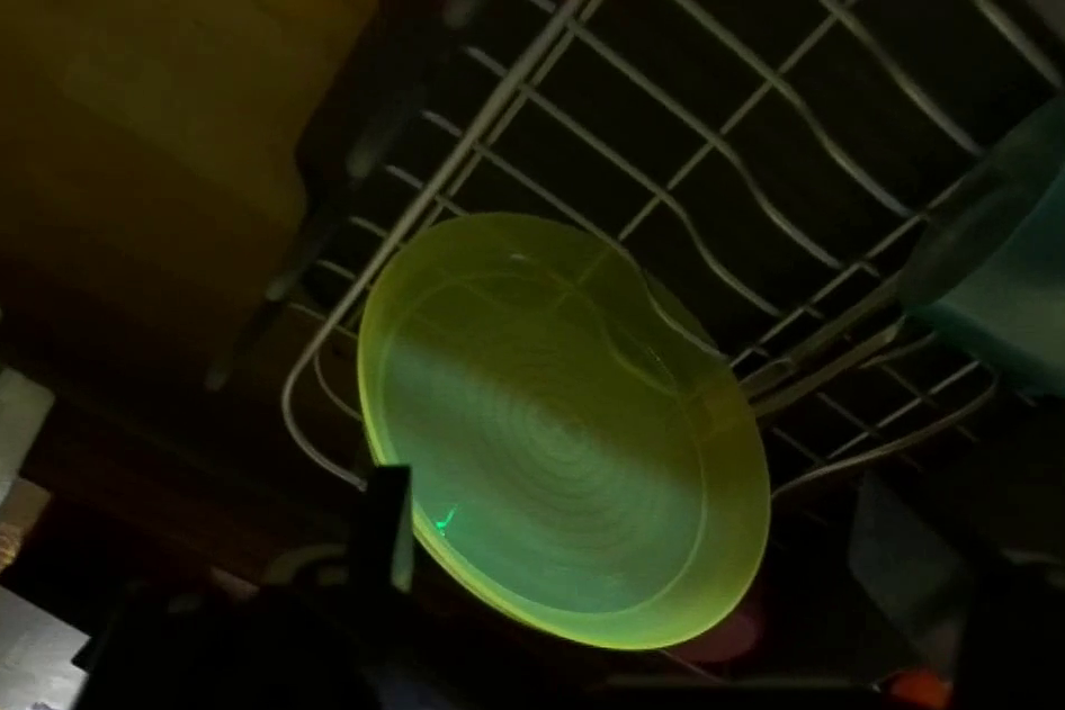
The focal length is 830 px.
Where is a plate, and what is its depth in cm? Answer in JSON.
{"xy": [556, 439], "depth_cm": 32.8}
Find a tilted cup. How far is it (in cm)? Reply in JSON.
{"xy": [1063, 271], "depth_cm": 26.2}
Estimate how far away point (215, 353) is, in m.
0.496
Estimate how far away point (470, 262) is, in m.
0.337
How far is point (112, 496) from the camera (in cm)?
36.7
